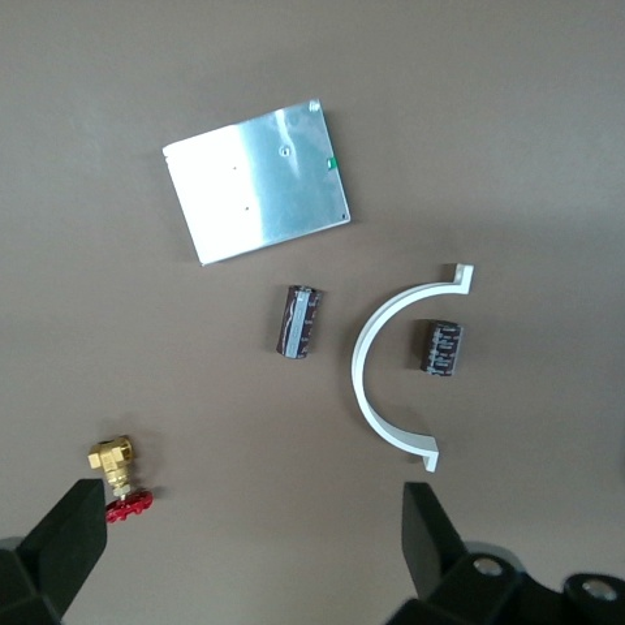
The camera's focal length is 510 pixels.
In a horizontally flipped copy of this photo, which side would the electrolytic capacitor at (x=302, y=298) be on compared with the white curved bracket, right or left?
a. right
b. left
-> a. right
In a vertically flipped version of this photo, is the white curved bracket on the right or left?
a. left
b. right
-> b. right
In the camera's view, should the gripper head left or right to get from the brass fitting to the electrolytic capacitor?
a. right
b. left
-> a. right
